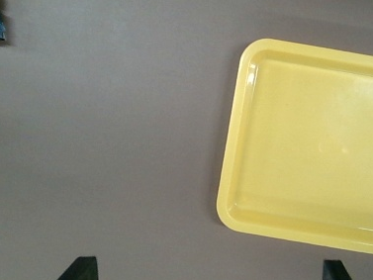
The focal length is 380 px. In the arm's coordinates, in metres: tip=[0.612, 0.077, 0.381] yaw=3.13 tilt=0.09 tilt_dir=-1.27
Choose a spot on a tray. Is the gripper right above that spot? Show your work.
Tray: at (352, 151)
Going straight down, the gripper lands at: (236, 163)
Gap right in the picture ≈ 0.164 m
Gap up in the picture ≈ 0.013 m
Picture right, in the arm's axes = (cos(yaw), sin(yaw)) = (cos(3.13), sin(3.13)) = (-1.000, 0.012)
Picture up, in the arm's axes = (-sin(yaw), cos(yaw)) = (-0.012, -1.000)
Move = gap right · picture right + gap up · picture up = 0.164 · (-1.000, 0.012) + 0.013 · (-0.012, -1.000) = (-0.164, -0.011) m
New position = tip + move = (0.612, 0.077) + (-0.164, -0.011) = (0.448, 0.066) m
Length of the move = √((-0.164)² + (-0.011)²) = 0.164 m
Lined up (within 0.02 m)? 0.164 ≥ 0.02, so no
